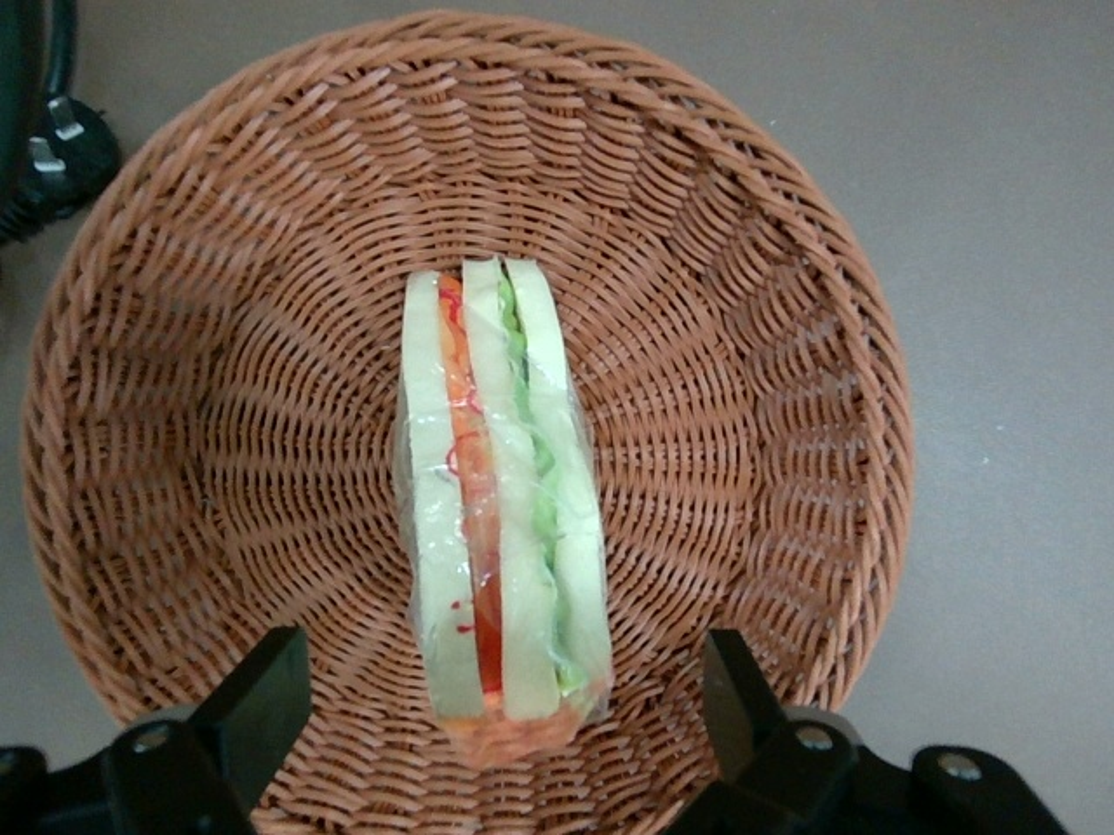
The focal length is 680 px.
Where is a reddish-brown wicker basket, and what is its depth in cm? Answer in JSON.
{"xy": [766, 348], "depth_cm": 24.2}
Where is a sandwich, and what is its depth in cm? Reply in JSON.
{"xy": [502, 522], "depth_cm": 17.1}
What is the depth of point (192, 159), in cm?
21.2
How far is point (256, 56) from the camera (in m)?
0.260
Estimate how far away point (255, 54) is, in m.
0.260
